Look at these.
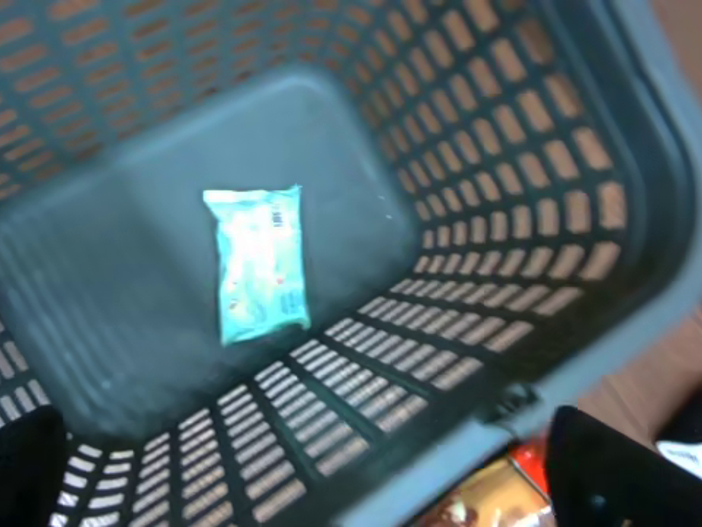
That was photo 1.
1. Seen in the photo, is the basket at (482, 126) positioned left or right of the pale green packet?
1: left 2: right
2
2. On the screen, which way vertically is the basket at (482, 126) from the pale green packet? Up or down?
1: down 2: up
2
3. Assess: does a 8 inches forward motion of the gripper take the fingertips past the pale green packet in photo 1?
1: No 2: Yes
1
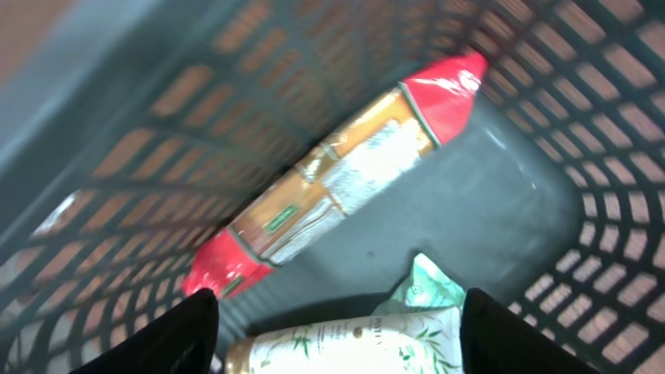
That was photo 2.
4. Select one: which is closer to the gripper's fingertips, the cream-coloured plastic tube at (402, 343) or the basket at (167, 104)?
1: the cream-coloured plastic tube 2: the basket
2
